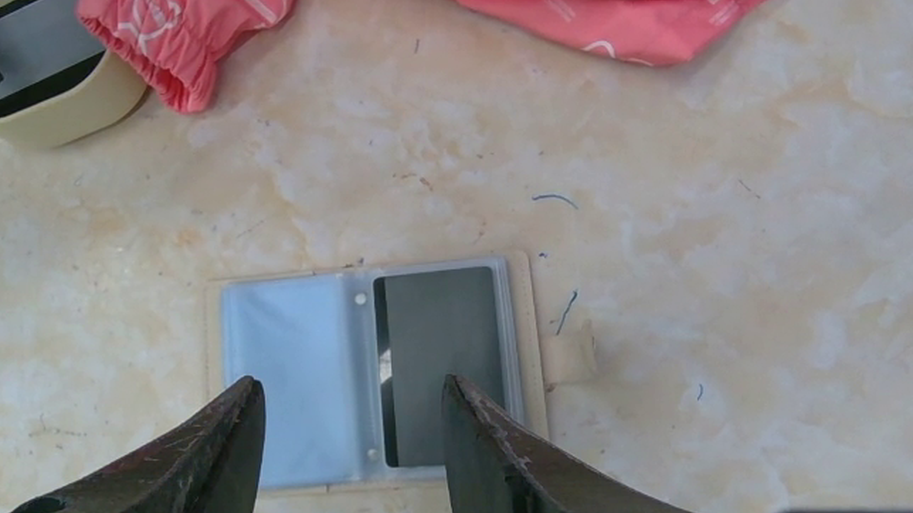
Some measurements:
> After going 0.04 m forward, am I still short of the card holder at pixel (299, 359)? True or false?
True.
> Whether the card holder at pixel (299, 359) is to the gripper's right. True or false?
False.
